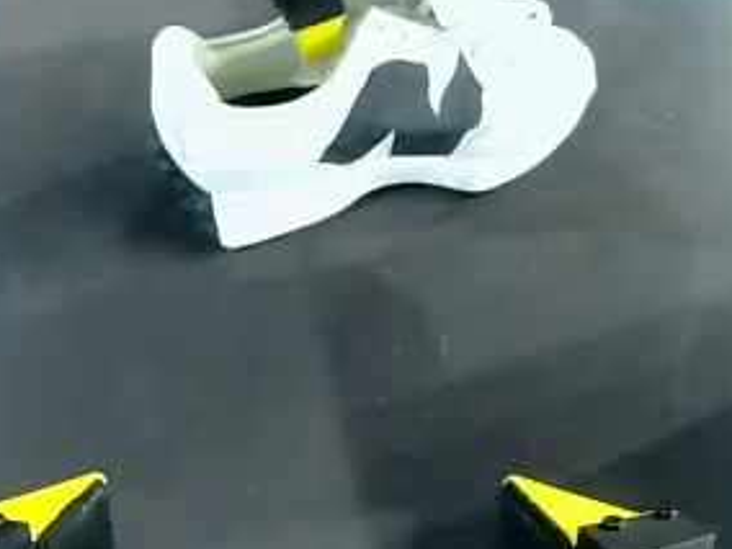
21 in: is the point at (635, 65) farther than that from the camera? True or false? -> False.
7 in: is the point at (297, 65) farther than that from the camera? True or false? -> True.
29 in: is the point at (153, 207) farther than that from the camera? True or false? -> False.
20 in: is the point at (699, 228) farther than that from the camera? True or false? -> False.
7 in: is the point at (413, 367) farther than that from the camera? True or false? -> True.
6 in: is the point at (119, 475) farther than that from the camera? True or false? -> True.
